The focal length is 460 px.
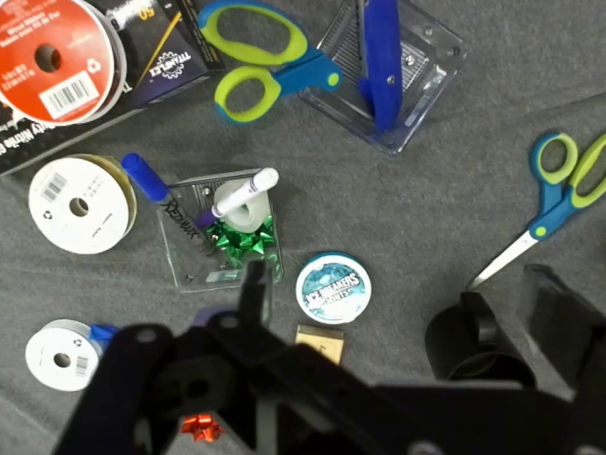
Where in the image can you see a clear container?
(179, 266)

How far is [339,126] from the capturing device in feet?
1.459

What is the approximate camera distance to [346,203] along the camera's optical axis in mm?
470

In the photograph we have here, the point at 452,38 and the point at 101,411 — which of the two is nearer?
the point at 101,411

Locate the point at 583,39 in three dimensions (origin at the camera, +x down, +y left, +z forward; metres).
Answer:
(-0.168, -0.251, 0.409)

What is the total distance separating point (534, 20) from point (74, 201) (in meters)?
0.466

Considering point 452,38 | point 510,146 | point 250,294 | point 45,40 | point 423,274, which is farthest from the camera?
point 423,274

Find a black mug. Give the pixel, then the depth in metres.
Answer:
(466, 344), 0.421 metres

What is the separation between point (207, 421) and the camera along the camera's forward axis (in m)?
0.516

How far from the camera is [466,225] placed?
0.472 meters

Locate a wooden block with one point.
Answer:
[320,341]

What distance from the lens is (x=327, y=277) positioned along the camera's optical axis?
1.563 ft

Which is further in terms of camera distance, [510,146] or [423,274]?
[423,274]

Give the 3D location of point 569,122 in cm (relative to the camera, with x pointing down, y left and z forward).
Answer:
(-10.0, -25.3, 43.4)

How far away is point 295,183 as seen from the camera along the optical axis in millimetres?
465

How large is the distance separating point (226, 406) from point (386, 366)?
44.5cm

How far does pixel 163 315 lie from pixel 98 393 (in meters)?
0.457

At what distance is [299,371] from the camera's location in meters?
0.090

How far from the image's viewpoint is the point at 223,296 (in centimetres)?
51.4

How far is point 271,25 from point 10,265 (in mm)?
374
